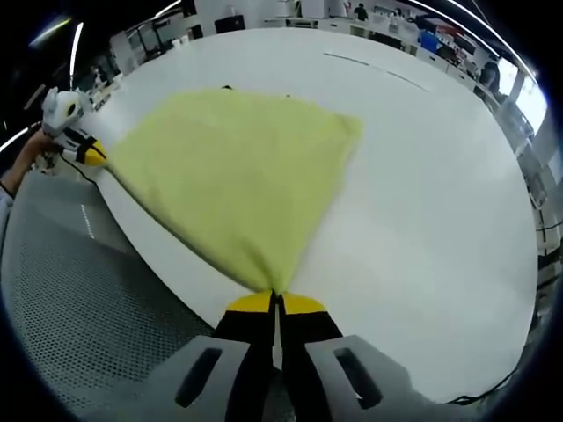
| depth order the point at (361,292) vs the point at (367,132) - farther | the point at (367,132) |
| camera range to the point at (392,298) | 11.0 cm |
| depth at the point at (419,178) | 15.5 cm |
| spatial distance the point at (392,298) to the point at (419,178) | 12.8 cm |
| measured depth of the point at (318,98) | 23.0 cm |
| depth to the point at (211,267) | 13.4 cm |
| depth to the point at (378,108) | 21.6 cm |
